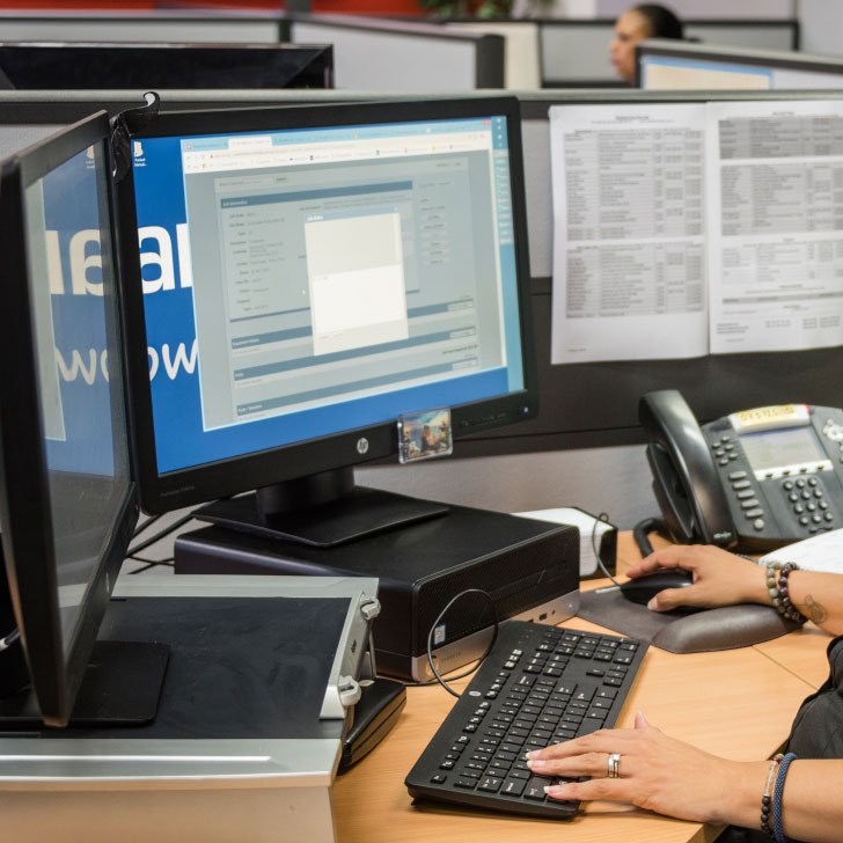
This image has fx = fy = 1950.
Input: How far does the monitor stand @ x=320, y=511 lie from the point of view of this shot (feet)?
Output: 6.5
Input: Find the depth of the desktop computer tower @ x=420, y=577. Use feet.
Output: 6.0
Input: From the black keyboard @ x=526, y=718, how far is the desktop computer tower @ x=420, y=577 (feet)?
Output: 0.6
Input: What depth would a depth sensor at the camera report for the black keyboard @ x=526, y=718 (feet)?
Output: 5.7
